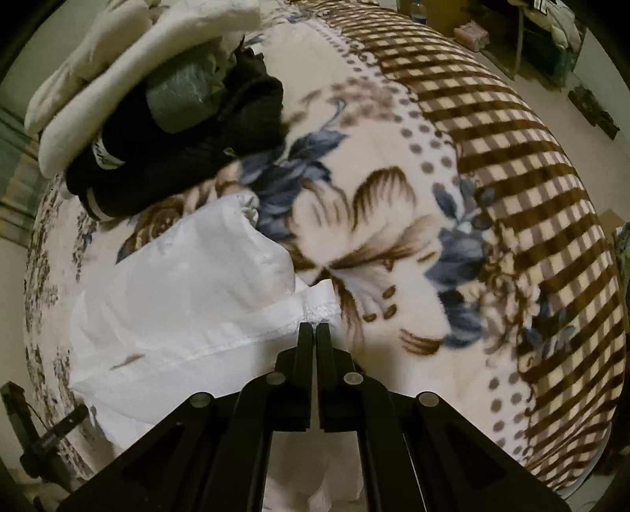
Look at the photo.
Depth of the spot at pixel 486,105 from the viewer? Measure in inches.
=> ~6.7 inches
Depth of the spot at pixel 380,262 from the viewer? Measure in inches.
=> ~7.0 inches
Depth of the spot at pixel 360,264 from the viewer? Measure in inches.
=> ~7.1 inches
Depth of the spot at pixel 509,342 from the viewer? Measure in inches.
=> ~5.3 inches
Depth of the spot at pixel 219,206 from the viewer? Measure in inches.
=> ~6.3 inches
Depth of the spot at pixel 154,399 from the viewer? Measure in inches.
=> ~7.2 inches
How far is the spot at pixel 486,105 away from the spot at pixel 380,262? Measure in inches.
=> ~9.0 inches
